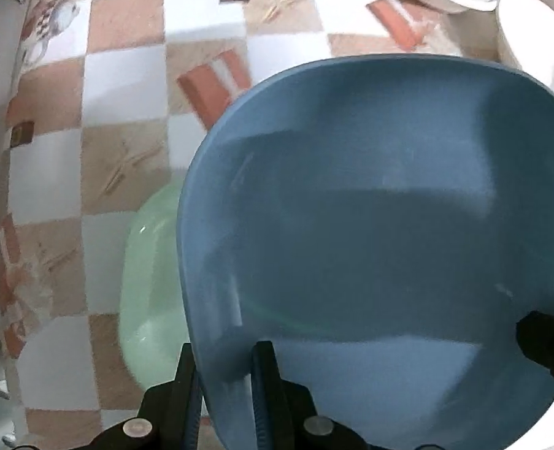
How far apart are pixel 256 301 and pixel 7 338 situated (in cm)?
20.2

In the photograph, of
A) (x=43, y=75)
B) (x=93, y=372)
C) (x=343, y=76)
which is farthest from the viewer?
(x=43, y=75)

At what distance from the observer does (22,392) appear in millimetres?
197

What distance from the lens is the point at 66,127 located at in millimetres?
231

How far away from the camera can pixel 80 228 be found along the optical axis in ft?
0.727

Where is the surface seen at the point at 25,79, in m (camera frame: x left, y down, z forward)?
(0.192, -0.122, 0.233)

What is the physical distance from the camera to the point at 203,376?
0.333 ft

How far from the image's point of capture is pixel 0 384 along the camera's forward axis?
642 mm

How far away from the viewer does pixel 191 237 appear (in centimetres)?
10.0

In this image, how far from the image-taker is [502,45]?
25.6cm

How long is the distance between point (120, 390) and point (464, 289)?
0.205m

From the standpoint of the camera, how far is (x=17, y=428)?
0.634ft

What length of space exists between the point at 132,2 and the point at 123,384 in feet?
0.962

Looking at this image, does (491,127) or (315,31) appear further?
(315,31)

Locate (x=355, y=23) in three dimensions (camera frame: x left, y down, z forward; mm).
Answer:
(-68, -165, 273)

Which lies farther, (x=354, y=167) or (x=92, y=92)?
(x=92, y=92)

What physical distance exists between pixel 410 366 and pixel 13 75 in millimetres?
344
